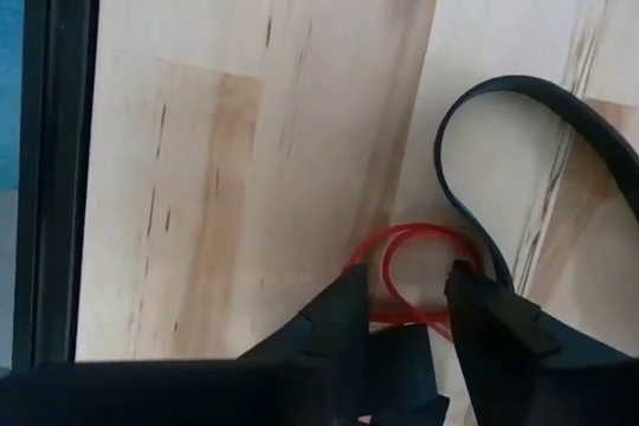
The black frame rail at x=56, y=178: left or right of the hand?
Left
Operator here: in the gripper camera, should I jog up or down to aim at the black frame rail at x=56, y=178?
Up
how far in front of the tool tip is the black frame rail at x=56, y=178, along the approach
1.9 cm
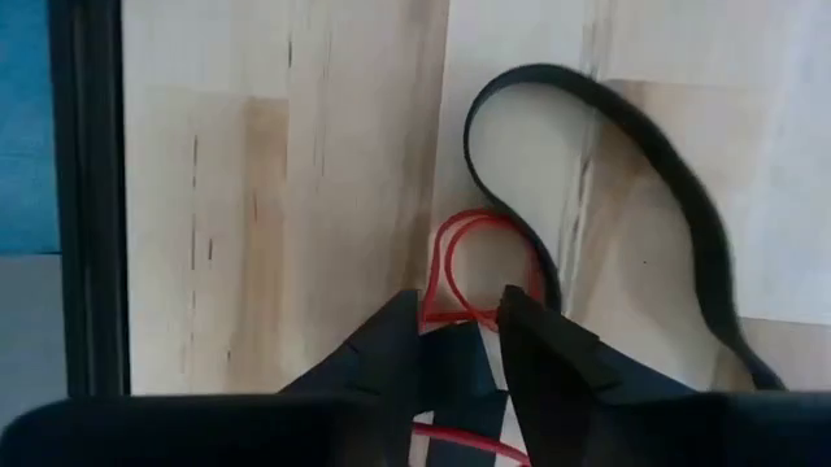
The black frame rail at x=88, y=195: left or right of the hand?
Left
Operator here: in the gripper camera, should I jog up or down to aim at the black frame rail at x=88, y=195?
Up
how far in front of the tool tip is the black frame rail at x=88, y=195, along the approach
2.9 cm
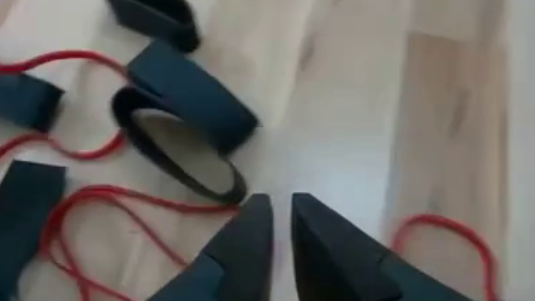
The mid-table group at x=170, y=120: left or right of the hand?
Left
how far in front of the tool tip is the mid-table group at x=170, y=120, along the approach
7.7 cm
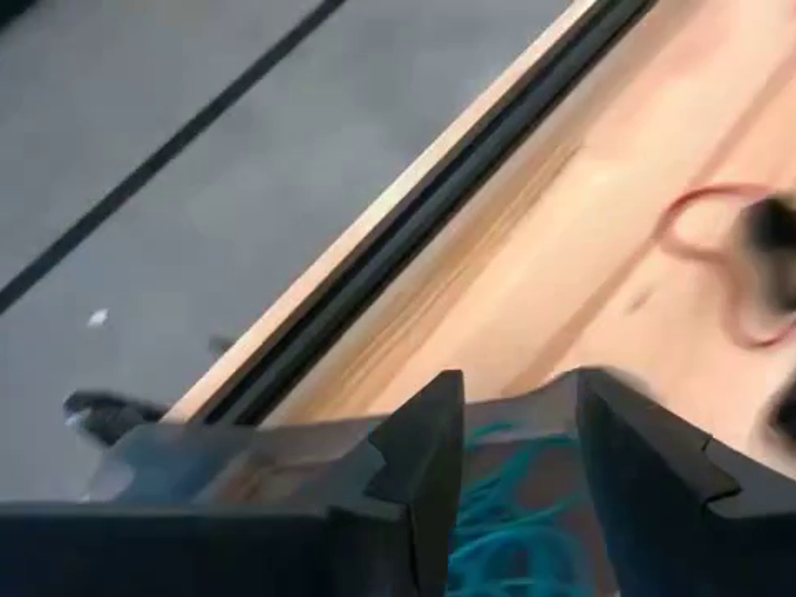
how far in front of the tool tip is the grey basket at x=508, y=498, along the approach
9.3 cm
